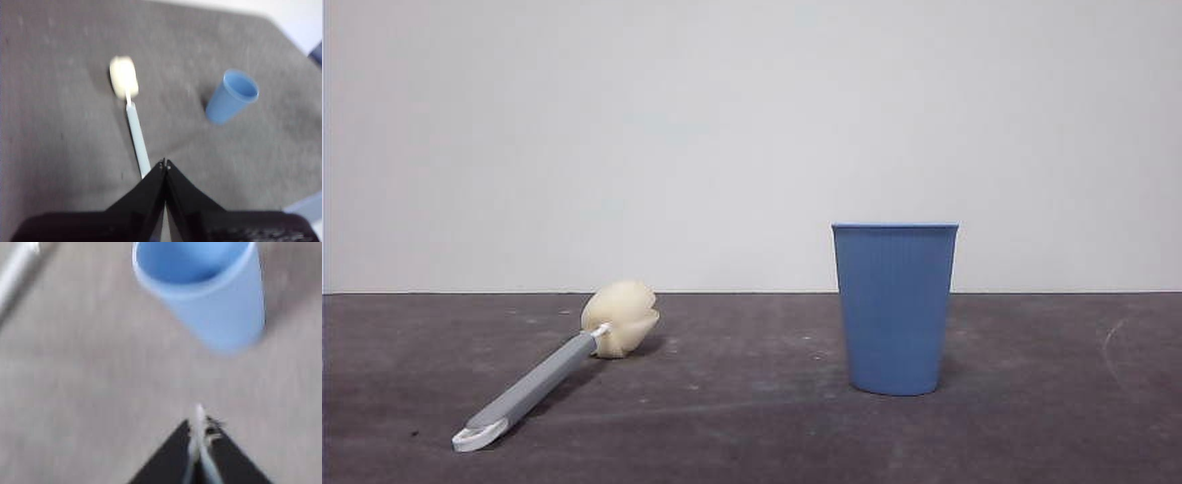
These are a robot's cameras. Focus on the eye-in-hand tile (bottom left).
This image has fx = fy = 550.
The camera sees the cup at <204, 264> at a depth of 39.9 centimeters.
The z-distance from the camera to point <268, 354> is 40.9 centimeters.
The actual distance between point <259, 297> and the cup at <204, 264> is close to 5.7 centimeters.
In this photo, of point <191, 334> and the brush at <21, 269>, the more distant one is the brush at <21, 269>.
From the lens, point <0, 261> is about 54.8 centimeters away.
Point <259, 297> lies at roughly 36.2 centimeters from the camera.
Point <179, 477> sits 10.1 centimeters from the camera.
